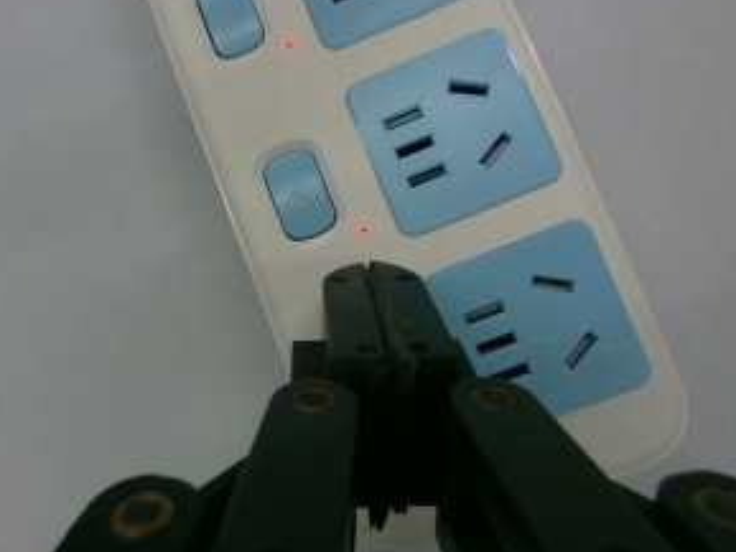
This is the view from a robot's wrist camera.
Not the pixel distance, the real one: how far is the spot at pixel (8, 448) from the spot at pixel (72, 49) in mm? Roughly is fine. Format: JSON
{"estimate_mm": 111}

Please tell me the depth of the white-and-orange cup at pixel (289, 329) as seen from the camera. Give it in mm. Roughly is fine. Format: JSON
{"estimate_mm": null}

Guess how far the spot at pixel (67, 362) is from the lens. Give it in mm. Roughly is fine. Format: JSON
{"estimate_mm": 142}

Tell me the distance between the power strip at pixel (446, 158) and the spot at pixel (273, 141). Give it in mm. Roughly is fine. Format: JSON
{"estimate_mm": 36}

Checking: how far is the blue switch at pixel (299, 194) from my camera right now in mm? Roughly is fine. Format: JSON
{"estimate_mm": 115}

